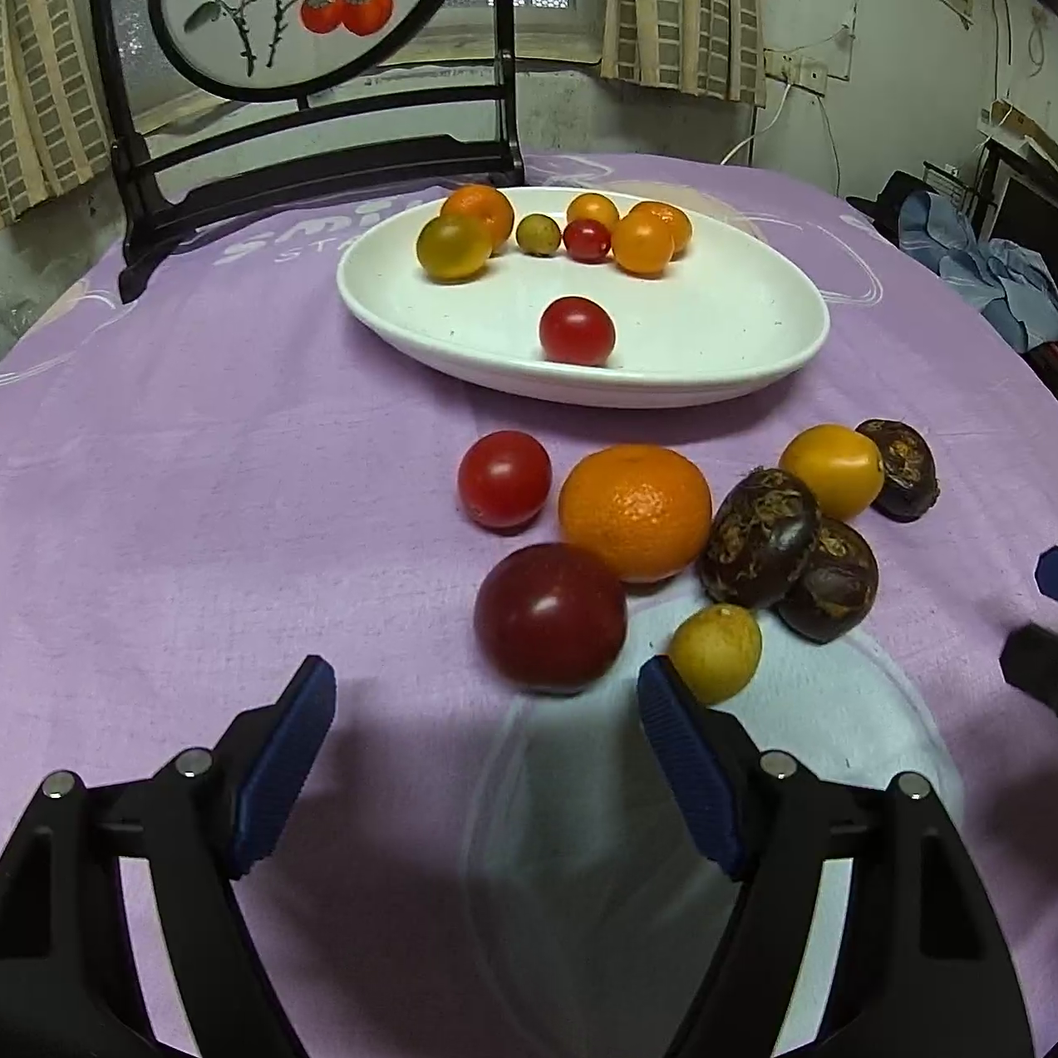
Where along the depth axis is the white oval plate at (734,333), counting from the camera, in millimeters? 229 millimeters.
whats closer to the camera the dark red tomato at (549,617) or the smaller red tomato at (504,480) The dark red tomato.
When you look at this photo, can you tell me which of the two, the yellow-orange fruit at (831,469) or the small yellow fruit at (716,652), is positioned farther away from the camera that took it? The yellow-orange fruit.
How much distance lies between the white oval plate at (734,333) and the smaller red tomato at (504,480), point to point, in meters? 0.170 meters.
